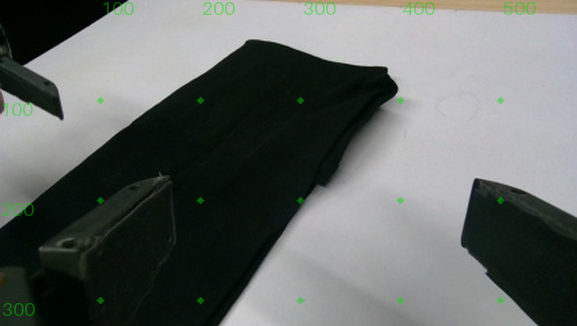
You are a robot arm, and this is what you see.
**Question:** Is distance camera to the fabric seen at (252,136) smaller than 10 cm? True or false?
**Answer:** False

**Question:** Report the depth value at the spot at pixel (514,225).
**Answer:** Roughly 7.4 cm

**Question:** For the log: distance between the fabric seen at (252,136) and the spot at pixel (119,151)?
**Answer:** Roughly 13.4 cm

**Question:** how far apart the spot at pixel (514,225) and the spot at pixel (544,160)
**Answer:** Roughly 14.4 cm

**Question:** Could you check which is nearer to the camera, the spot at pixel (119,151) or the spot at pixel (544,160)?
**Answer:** The spot at pixel (544,160)

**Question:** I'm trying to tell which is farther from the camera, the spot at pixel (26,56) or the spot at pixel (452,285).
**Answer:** The spot at pixel (26,56)

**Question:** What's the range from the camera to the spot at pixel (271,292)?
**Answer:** Roughly 16.9 cm

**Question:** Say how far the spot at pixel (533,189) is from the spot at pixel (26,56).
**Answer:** Roughly 77.7 cm

